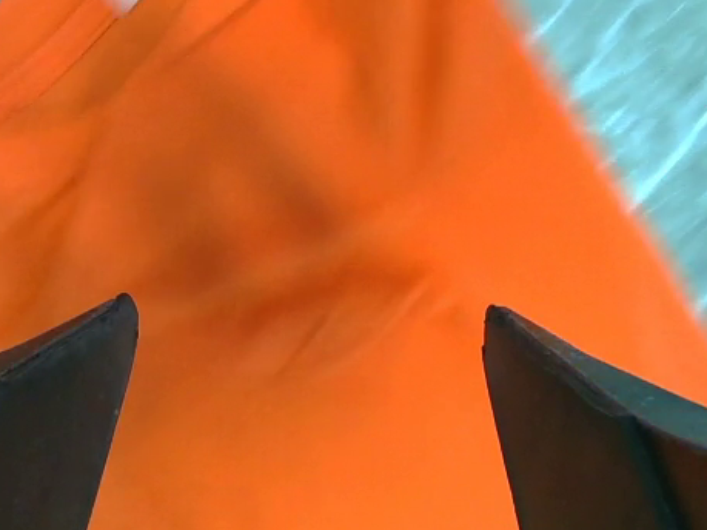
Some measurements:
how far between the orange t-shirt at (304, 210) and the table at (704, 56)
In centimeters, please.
Approx. 23.4 cm.

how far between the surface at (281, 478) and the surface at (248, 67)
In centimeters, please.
Approx. 21.1 cm.

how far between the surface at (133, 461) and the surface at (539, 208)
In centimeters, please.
Approx. 23.8 cm.

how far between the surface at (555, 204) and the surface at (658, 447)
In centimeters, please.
Approx. 26.4 cm.

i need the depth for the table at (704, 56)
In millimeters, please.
Approx. 323 mm.

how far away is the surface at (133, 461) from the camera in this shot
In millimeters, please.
Approx. 285 mm.

